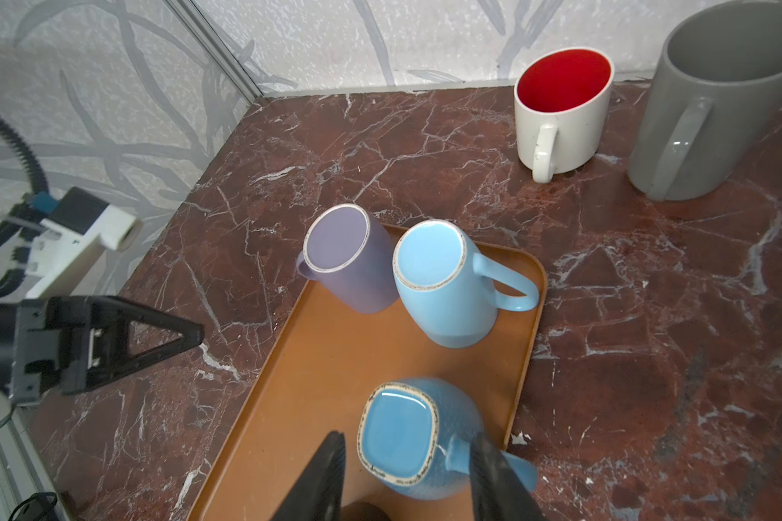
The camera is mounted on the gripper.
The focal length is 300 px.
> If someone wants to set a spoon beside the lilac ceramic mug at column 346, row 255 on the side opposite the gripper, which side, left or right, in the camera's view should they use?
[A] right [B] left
B
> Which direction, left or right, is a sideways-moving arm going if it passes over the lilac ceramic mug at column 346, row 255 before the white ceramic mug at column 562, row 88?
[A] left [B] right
B
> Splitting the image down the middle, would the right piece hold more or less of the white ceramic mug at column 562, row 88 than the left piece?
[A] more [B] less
A
